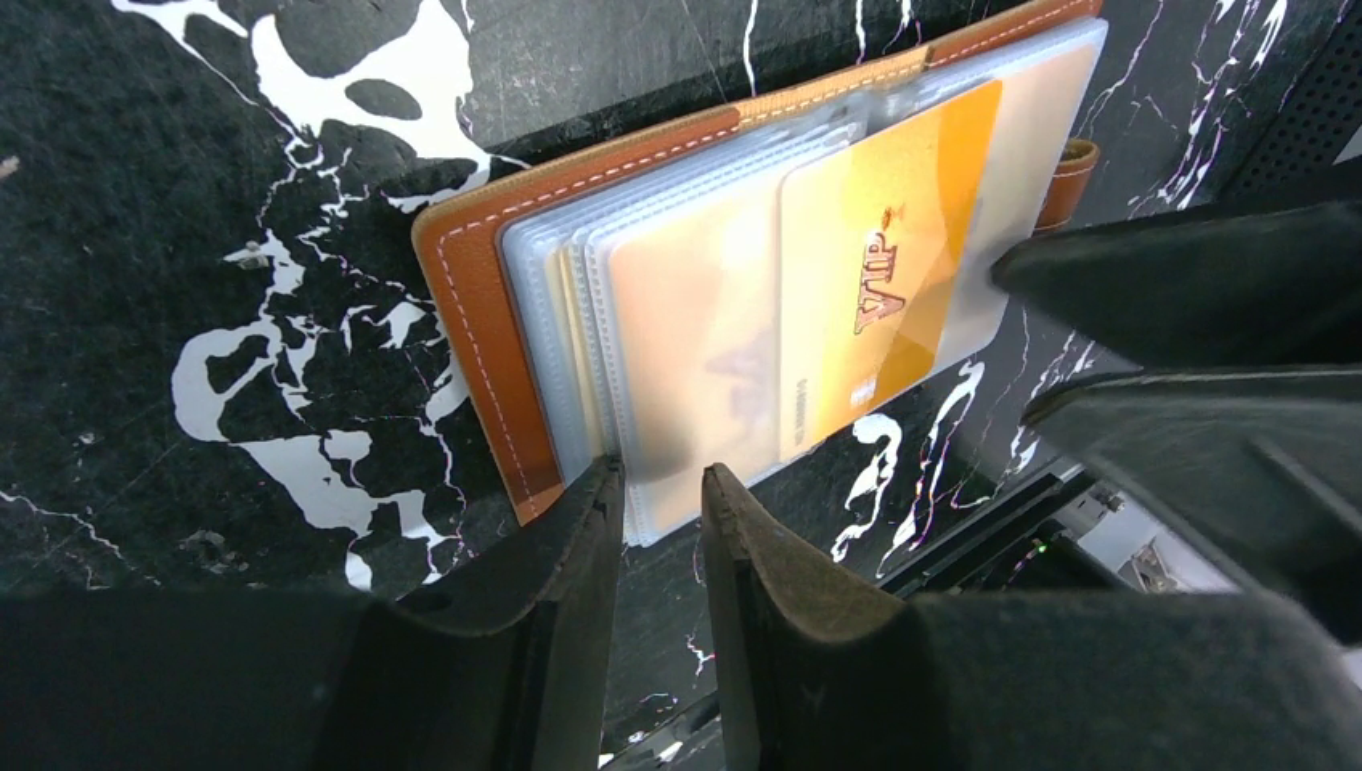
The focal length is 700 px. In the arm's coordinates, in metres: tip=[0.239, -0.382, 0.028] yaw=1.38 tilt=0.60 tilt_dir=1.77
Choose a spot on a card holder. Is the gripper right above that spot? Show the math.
Card holder: at (456, 228)
Spot straight below the gripper: (652, 469)
Error right in the picture ~ -0.031 m
Error up in the picture ~ 0.062 m
Picture right, in the arm's axes = (cos(yaw), sin(yaw)) = (cos(1.38), sin(1.38)) = (0.190, 0.982)
Picture up, in the arm's axes = (-sin(yaw), cos(yaw)) = (-0.982, 0.190)
Move = error right * picture right + error up * picture up = -0.031 * (0.190, 0.982) + 0.062 * (-0.982, 0.190) = (-0.067, -0.019) m
New position = tip + move = (0.239, -0.382) + (-0.067, -0.019) = (0.172, -0.401) m
Distance to move = sqrt((-0.067)**2 + (-0.019)**2) = 0.070 m
Lined up (within 0.02 m)? 0.070 >= 0.02, so no
